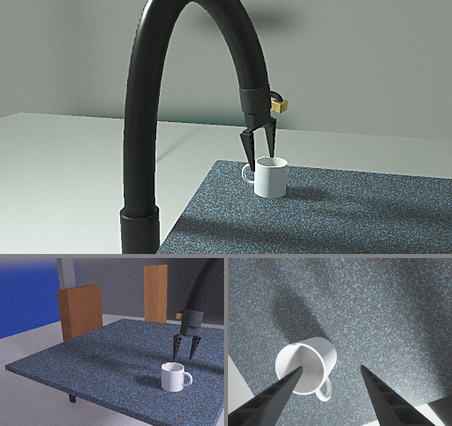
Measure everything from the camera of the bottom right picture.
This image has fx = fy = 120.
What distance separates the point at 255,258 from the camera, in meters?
0.260 m
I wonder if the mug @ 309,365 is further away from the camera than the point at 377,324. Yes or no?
yes
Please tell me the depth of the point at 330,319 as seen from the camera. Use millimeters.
254 mm
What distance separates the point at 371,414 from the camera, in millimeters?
272 mm
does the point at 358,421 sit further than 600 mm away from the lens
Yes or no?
no
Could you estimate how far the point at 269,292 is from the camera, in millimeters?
267 mm
